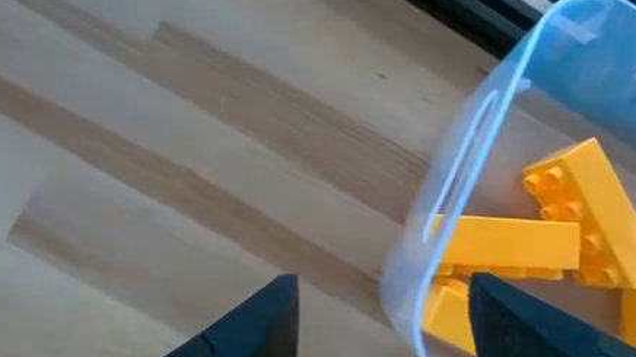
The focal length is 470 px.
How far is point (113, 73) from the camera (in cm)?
20.1
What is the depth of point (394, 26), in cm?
22.6
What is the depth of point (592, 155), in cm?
19.7
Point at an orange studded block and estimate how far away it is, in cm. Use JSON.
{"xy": [447, 325], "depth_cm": 18.4}
